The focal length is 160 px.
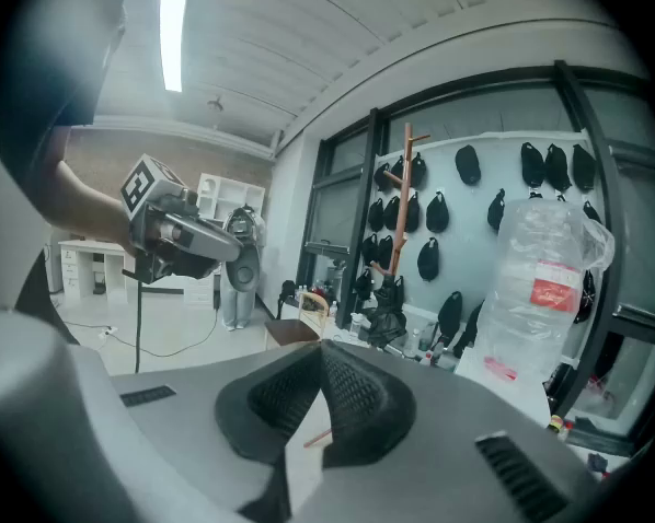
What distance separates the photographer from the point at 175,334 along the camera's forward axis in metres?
1.25

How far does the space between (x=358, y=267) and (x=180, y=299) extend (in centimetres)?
251.5

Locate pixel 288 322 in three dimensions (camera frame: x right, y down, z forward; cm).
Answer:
(-33.5, 53.0, 137.4)

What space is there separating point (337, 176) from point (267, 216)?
1484 mm

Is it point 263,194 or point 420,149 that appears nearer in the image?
point 420,149

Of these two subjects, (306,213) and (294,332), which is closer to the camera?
(294,332)

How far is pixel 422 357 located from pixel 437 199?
1.11 metres

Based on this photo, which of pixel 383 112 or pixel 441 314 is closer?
pixel 441 314

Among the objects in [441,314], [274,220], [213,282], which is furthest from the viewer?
[274,220]

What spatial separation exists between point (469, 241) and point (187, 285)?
2.80m

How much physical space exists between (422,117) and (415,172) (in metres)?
0.64

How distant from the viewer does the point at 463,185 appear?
835 millimetres

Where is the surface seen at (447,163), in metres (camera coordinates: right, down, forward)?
(0.835, -0.673, 0.909)

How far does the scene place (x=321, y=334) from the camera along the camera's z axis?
1.24 metres

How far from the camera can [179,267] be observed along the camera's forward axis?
200mm

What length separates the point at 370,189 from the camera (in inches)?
54.02

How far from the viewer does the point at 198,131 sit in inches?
67.14

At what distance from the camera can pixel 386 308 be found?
590mm

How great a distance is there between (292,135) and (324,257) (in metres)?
1.89

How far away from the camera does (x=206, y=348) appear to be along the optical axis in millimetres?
1252

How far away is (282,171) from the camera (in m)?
2.35

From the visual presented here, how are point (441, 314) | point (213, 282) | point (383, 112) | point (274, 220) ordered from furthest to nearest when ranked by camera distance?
point (274, 220), point (213, 282), point (383, 112), point (441, 314)

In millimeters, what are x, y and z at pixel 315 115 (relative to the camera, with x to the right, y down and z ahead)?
(-129, -1790, 1633)
